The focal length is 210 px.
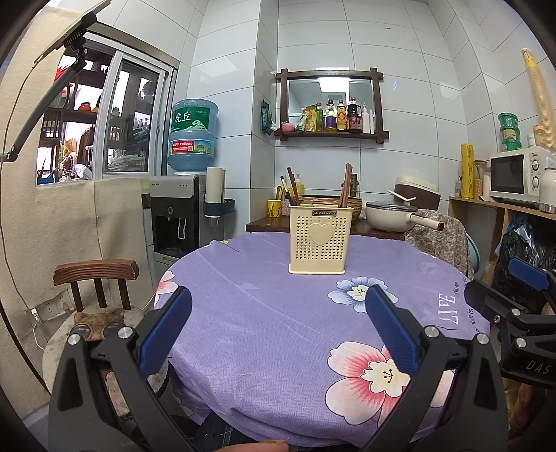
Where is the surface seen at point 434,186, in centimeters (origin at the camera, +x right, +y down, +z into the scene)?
(93.5, -23.0, 101.5)

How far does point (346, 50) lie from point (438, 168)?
3.585ft

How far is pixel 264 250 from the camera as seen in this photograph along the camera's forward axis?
2.056 feet

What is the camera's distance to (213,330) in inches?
10.39

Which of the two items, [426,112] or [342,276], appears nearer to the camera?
[342,276]

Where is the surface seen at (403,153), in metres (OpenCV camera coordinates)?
(0.836, -0.477, 1.193)

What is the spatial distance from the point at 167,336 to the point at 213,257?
1.599 ft

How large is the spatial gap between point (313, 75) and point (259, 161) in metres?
0.781

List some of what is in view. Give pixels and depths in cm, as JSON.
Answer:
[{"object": "counter", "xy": [278, 313], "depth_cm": 31.7}]

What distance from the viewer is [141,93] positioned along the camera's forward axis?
86.3cm

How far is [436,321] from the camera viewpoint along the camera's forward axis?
0.790 feet

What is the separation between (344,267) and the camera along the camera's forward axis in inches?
20.05

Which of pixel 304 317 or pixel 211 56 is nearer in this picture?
pixel 304 317

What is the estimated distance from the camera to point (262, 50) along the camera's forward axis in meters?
1.041

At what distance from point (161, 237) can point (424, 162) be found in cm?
169.8

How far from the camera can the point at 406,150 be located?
46.47 inches

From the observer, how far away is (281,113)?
4.462 feet
